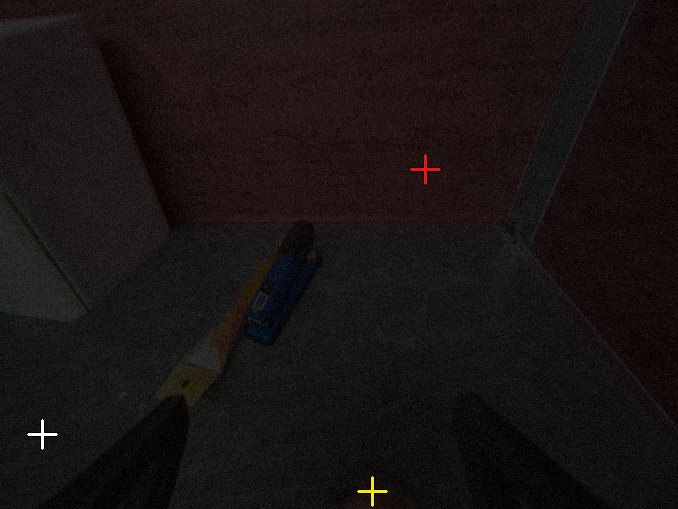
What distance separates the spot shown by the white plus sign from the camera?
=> Approximately 22.8 centimeters.
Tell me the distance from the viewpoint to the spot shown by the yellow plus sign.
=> About 19.1 centimeters from the camera.
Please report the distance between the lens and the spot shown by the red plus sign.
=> It's 46.0 centimeters away.
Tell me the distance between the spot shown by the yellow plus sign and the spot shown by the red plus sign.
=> approx 39.7 centimeters
